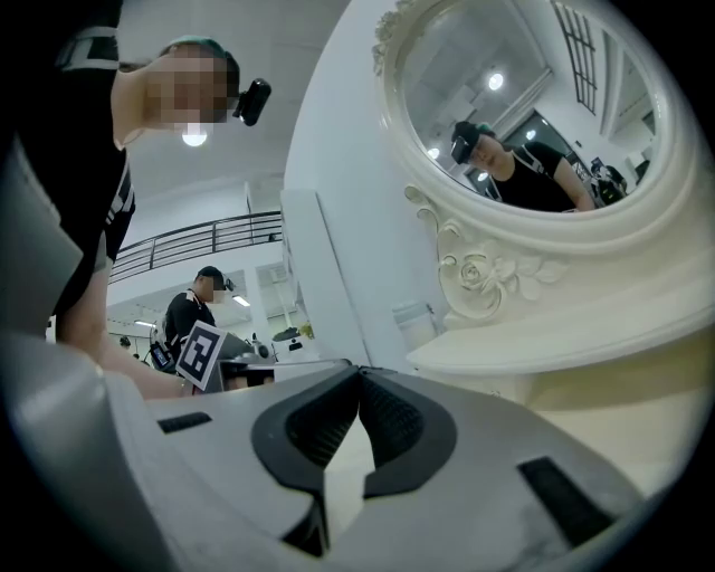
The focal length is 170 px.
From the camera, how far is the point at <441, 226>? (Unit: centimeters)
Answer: 29.8
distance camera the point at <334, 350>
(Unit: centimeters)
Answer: 83.2
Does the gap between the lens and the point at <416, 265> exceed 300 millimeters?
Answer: Yes
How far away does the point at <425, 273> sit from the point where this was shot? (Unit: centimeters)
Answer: 43.5
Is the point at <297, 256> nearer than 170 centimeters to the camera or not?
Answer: Yes
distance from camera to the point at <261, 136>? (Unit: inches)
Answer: 116.9
